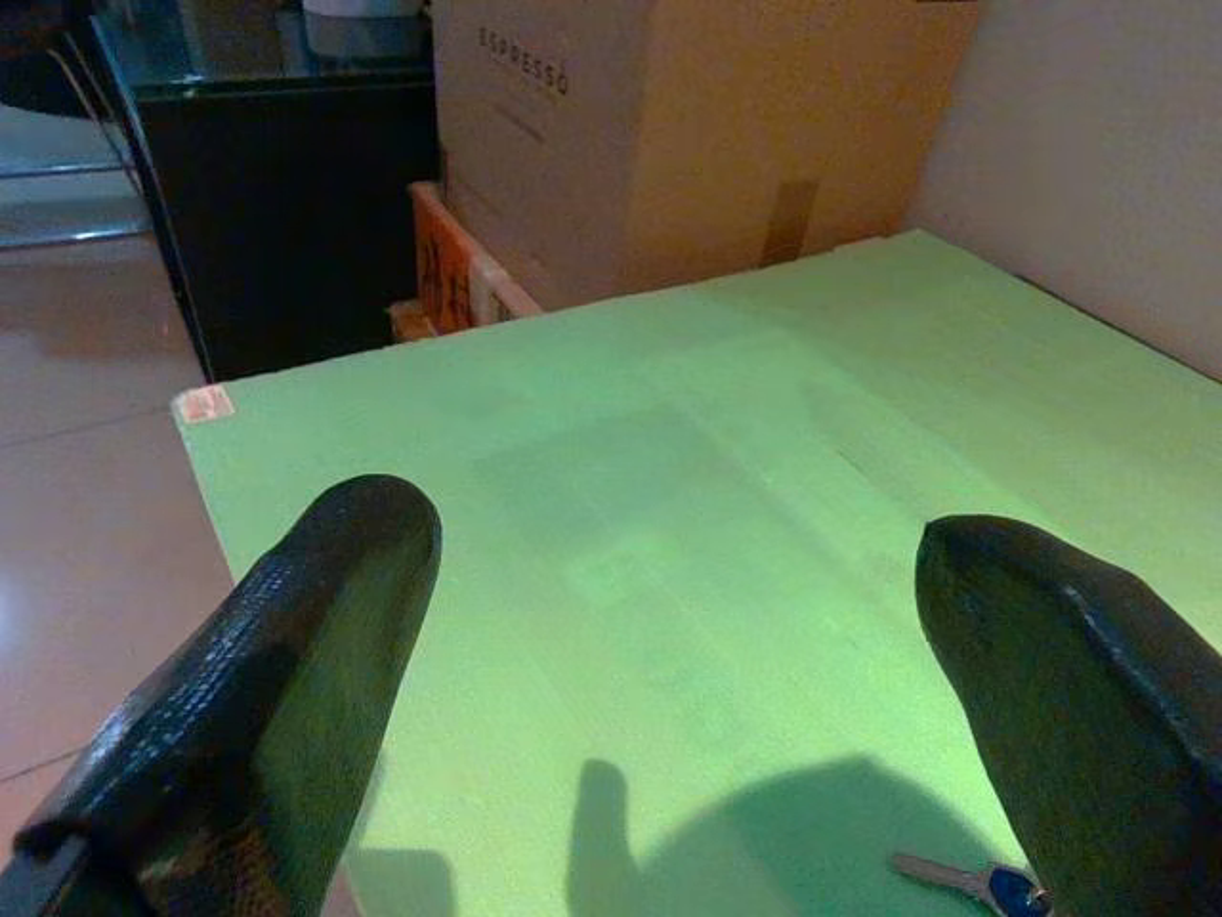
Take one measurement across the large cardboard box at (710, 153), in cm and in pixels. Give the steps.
Actual size ≈ 43.9 cm
Opposite edges: (445, 153), (925, 153)
Size in the image = 925 − 445 = 480 px
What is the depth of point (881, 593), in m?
0.335
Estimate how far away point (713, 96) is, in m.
0.505
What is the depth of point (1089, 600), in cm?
7.3
